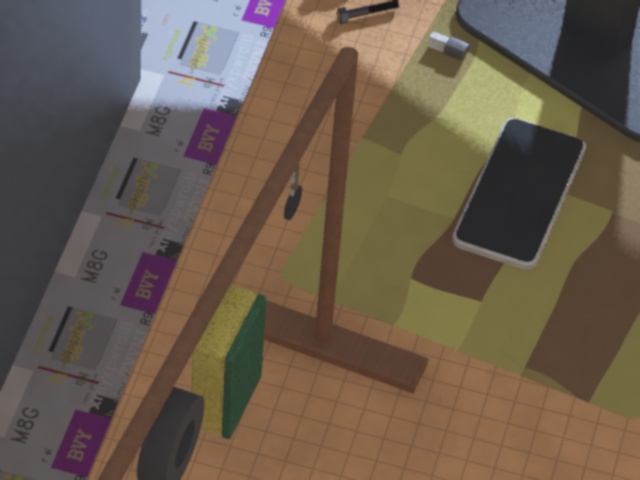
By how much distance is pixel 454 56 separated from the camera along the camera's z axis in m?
2.362

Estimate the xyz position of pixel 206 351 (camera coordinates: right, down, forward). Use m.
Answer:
(-0.070, 0.069, 1.779)

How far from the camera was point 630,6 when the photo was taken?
2.325 meters

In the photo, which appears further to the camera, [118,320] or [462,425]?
[118,320]

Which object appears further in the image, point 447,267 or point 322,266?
point 447,267

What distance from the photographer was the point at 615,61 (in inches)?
92.96

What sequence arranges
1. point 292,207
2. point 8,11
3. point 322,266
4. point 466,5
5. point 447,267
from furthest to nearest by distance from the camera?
1. point 8,11
2. point 466,5
3. point 447,267
4. point 322,266
5. point 292,207

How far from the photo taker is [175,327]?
217.4 cm

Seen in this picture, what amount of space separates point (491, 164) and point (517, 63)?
0.387 ft

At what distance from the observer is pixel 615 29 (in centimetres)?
233.9

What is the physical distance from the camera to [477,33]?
237.5 cm

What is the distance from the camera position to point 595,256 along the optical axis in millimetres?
2241

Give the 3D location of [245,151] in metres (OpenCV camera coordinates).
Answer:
(-0.060, -0.071, 2.290)

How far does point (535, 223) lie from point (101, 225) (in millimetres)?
911

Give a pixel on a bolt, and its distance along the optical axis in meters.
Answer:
(364, 10), 2.384 meters

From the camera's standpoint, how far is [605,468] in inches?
83.21

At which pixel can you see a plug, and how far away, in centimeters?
(448, 46), 236.0 centimeters

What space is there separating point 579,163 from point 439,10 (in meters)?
0.200

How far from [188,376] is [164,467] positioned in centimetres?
41.1
